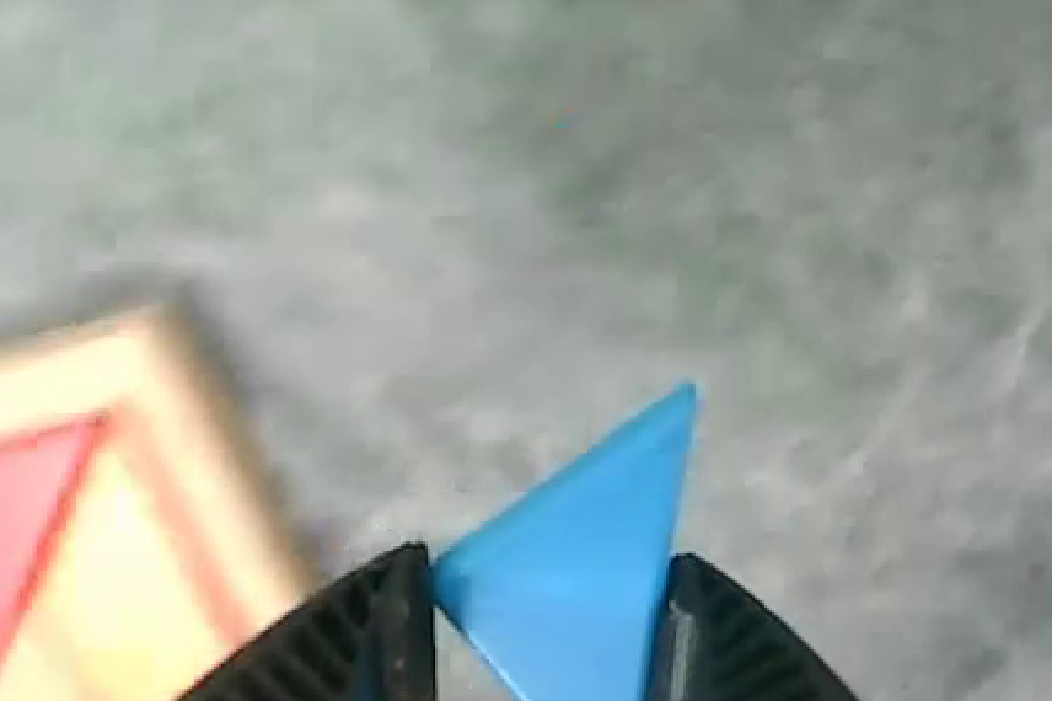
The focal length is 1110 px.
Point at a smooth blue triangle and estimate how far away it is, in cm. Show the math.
Position in the image: (573, 562)
Endpoints: (433, 562), (658, 601)
Apparent span = √((658 - 433)² + (601 - 562)²) = 228 px
True span ≈ 2.5 cm
Distance from the camera = focal length · true span / apparent span = 1110 · 2.5 / 228 = 12.2 cm
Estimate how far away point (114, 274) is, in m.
0.15
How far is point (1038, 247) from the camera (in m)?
0.14
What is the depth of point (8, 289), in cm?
15.3
